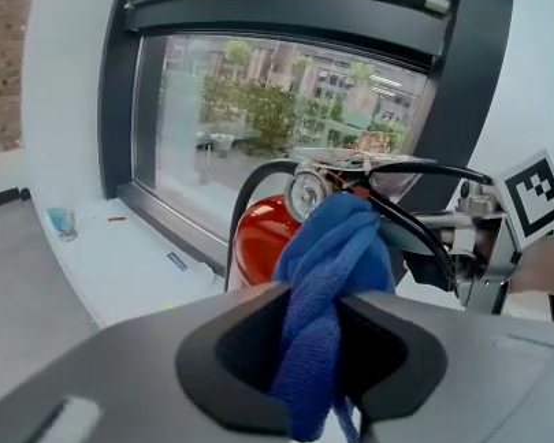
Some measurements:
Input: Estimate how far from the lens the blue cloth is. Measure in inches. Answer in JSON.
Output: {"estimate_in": 4.0}
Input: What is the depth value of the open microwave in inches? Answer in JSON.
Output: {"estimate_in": null}
